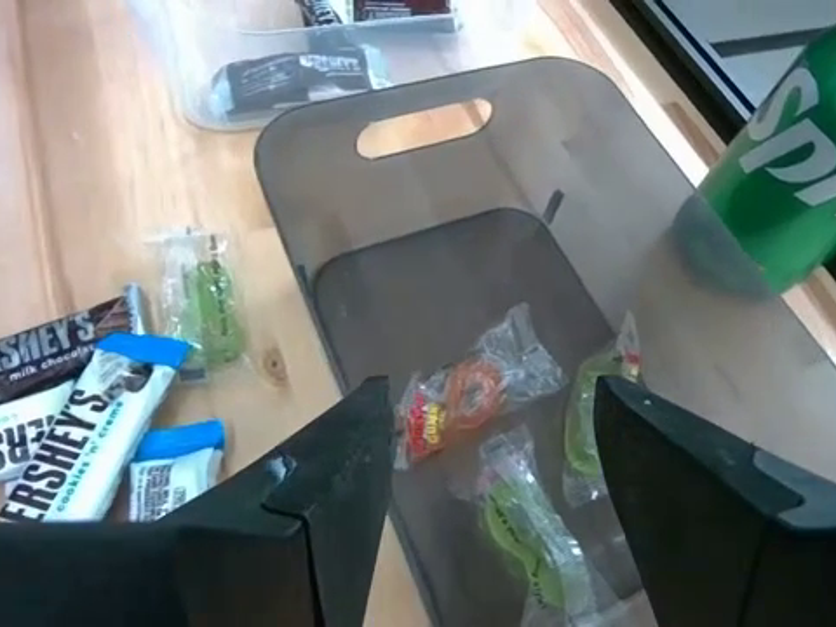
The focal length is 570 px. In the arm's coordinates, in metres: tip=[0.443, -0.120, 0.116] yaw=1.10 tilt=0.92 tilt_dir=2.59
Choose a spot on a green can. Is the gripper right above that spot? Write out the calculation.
Green can: pixel (824, 148)
Going straight down, the gripper lands at: (450, 525)
Gap right in the image ≈ 0.121 m
Gap up in the image ≈ 0.110 m
Image right, in the arm's axes = (cos(yaw), sin(yaw)) = (cos(1.10), sin(1.10)) = (0.454, 0.891)
Image up, in the arm's axes = (-sin(yaw), cos(yaw)) = (-0.891, 0.454)
Move = gap right · image right + gap up · image up = 0.121 · (0.454, 0.891) + 0.110 · (-0.891, 0.454) = (-0.043, 0.158) m
Target = tip + move = (0.443, -0.120) + (-0.043, 0.158) = (0.400, 0.038) m
Distance to move = √((-0.043)² + 0.158²) = 0.164 m
Lined up (within 0.02 m)? 0.164 ≥ 0.02, so no
